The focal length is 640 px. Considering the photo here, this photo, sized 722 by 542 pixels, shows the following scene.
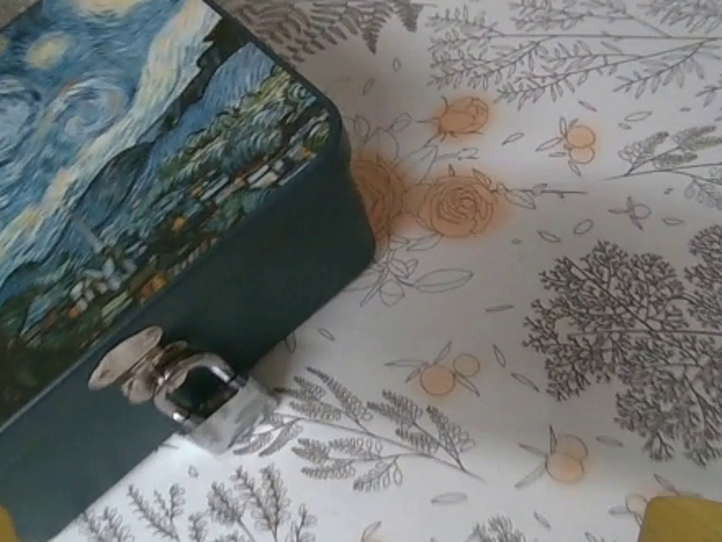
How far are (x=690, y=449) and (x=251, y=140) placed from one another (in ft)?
0.528

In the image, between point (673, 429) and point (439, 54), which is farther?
point (439, 54)

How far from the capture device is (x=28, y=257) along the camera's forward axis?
0.569 ft

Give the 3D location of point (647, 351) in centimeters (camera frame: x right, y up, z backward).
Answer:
(9.3, -2.6, -21.3)

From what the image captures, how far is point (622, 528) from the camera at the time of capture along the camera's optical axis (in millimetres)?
194

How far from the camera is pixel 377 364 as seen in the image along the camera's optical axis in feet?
0.738

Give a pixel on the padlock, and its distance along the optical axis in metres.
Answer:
[212,397], 0.198 metres

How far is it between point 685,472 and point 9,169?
225mm

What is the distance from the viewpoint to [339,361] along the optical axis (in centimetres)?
22.8

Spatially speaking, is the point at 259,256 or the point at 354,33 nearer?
the point at 259,256

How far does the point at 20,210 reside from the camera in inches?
7.11

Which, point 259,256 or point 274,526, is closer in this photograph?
point 259,256

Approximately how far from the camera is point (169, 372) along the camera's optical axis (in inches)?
7.04

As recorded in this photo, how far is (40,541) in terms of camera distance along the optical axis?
212 mm

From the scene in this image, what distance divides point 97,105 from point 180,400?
93 mm

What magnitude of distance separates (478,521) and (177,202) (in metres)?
0.133

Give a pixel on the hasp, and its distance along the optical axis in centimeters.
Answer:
(128,362), 16.9 centimeters

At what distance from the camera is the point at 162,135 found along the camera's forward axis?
0.596 ft

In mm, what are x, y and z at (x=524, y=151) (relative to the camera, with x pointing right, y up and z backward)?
(62, 45, -248)
